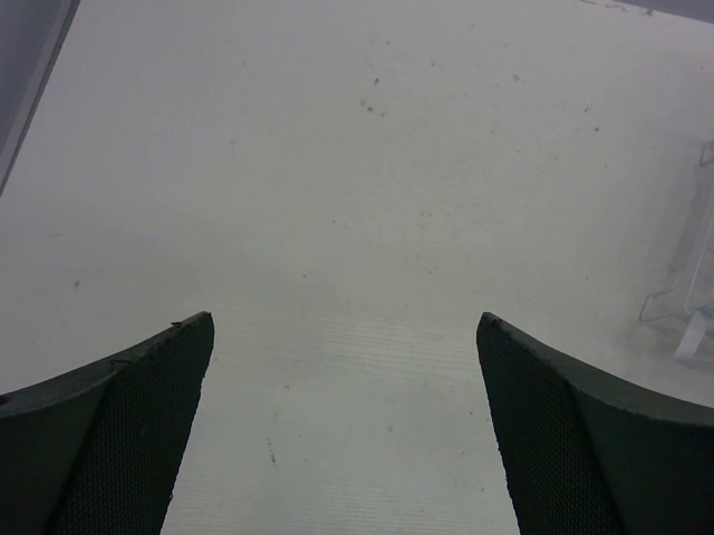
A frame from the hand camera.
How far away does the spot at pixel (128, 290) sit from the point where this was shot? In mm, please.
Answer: 360 mm
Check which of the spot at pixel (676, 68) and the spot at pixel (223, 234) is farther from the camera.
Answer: The spot at pixel (676, 68)
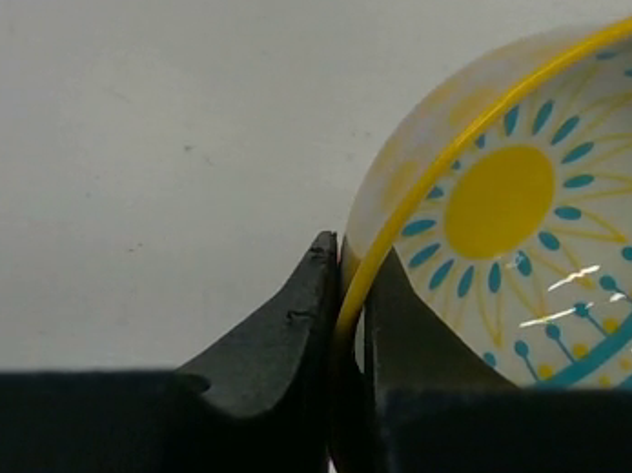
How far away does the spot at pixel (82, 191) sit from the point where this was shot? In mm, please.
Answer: 373 mm
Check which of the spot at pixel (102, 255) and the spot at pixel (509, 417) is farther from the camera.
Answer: The spot at pixel (102, 255)
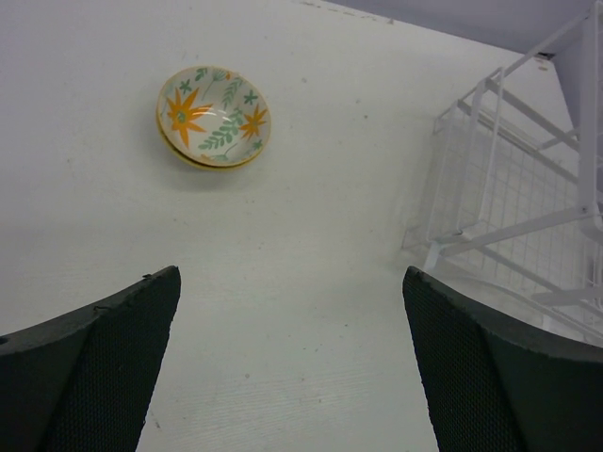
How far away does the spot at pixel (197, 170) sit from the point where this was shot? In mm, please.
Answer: 437 mm
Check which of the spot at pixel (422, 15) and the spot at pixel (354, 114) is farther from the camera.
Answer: The spot at pixel (422, 15)
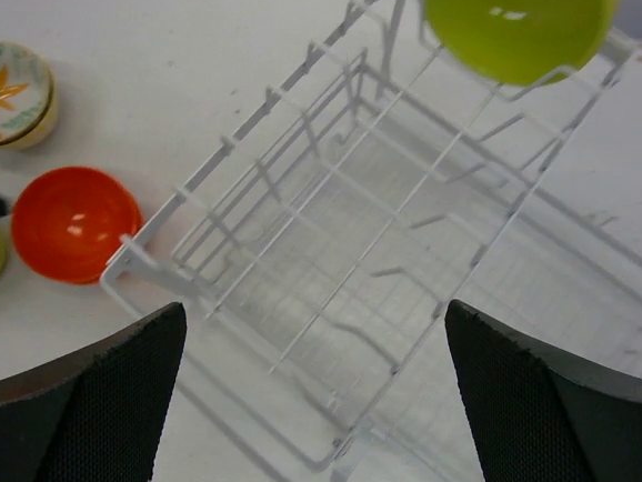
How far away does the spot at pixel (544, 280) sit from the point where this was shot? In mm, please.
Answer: 478 mm
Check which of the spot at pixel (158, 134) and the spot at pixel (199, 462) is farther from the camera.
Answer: The spot at pixel (158, 134)
